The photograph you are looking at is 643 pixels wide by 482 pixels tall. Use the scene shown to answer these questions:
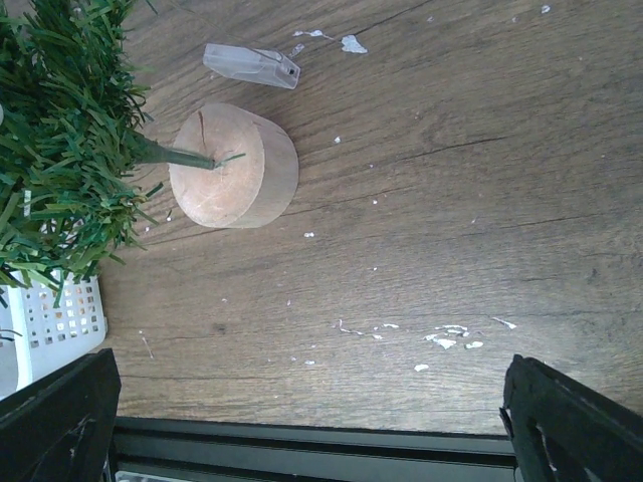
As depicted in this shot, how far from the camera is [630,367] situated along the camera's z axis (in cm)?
22.7

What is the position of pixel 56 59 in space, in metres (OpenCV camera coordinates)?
(-0.109, -0.075, 0.160)

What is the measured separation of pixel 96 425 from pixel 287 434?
0.283 meters

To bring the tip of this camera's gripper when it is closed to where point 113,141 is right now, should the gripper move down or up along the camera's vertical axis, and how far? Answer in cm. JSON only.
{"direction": "up", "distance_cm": 8.0}

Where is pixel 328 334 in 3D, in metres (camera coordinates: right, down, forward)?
(0.007, 0.075, 0.315)

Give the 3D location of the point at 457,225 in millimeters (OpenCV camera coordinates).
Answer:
(94, -11, 268)

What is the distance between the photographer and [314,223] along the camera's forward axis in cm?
31.7

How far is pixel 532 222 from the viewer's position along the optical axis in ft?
0.811

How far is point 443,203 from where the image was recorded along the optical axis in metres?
0.272

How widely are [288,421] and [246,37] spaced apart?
336 millimetres

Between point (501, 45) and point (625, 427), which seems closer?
point (625, 427)

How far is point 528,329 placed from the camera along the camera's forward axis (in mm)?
250

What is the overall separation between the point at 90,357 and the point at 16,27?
151mm

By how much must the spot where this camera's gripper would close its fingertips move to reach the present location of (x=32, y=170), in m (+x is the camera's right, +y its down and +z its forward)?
(-0.110, -0.061, 0.052)

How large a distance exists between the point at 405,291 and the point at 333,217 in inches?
3.14

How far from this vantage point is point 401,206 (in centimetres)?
28.5

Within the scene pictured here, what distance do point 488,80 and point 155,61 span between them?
319mm

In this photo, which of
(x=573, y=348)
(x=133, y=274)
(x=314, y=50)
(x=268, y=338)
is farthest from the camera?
(x=133, y=274)

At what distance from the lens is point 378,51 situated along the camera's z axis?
28.9 centimetres

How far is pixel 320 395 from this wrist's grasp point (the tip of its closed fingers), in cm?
24.2

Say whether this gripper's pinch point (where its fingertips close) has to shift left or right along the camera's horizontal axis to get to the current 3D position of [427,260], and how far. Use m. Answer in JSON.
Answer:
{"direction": "right", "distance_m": 0.075}

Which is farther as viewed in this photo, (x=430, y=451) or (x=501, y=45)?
(x=430, y=451)

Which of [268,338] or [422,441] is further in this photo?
[268,338]

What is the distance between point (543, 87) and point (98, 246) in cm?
26.8

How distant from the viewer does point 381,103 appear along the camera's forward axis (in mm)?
289

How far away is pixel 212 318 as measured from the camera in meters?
0.369

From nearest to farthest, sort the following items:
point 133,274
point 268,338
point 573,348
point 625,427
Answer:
point 625,427, point 573,348, point 268,338, point 133,274
